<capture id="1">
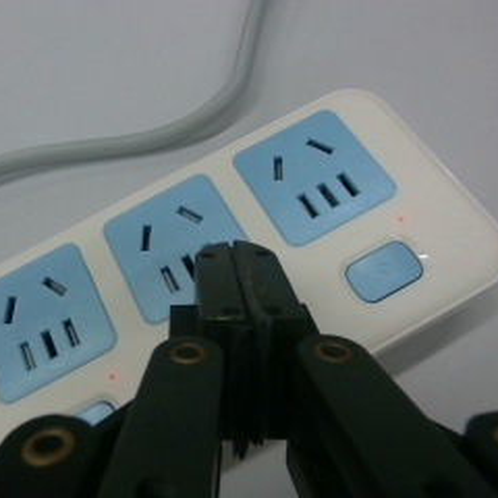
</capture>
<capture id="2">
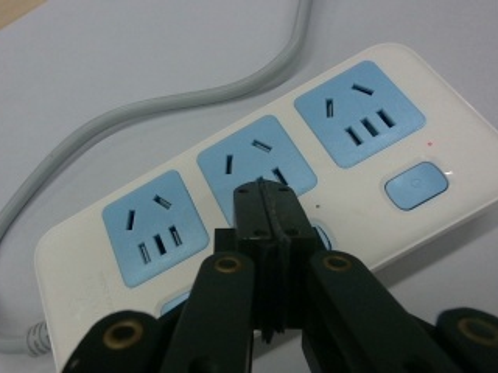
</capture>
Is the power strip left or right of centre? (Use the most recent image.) Right.
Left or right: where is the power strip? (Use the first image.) Left.
